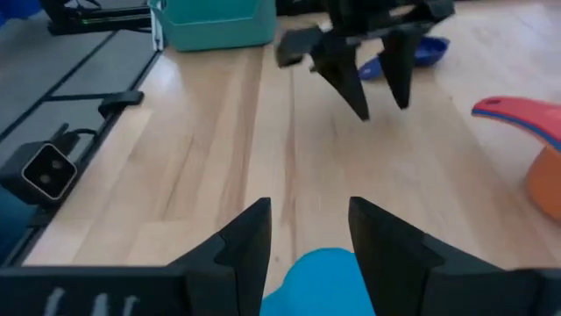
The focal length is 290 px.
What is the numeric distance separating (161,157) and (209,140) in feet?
0.175

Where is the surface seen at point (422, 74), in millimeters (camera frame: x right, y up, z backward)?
(181, 111, -361)

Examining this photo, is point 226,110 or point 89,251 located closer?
point 89,251

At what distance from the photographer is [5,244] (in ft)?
0.822

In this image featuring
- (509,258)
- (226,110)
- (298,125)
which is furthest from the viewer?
(226,110)

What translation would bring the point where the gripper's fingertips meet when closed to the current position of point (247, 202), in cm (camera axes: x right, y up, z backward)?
(-4.0, -1.8, -14.3)

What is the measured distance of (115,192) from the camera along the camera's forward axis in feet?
0.905

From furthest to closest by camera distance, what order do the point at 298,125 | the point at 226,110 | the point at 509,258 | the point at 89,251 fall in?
1. the point at 226,110
2. the point at 298,125
3. the point at 89,251
4. the point at 509,258

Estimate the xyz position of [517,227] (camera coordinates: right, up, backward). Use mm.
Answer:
(179, -50, -211)

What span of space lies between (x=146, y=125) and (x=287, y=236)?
23.0 cm

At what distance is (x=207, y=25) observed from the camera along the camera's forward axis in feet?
1.402

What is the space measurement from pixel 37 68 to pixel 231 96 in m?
2.732

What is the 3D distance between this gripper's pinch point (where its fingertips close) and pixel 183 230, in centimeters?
16.4

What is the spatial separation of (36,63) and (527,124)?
10.278 feet

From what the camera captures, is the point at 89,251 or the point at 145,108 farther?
the point at 145,108

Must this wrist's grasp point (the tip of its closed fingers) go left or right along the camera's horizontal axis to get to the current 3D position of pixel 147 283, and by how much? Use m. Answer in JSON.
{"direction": "left", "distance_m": 0.027}

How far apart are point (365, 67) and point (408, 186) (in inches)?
7.49

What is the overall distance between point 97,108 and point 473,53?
1.702 ft

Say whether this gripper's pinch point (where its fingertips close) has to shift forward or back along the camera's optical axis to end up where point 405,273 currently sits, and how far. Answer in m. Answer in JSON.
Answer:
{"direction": "back", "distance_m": 0.043}

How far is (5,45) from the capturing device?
8.661 ft

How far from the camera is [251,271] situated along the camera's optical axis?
2.72 inches

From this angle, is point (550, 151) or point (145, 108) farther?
point (145, 108)

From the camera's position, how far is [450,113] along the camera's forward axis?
306 mm

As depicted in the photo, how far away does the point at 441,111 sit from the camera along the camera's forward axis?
30.8 cm

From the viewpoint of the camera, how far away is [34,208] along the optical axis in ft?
0.891

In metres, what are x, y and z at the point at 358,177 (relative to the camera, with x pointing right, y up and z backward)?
(0.071, -0.015, -0.259)

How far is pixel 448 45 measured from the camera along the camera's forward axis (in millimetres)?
363
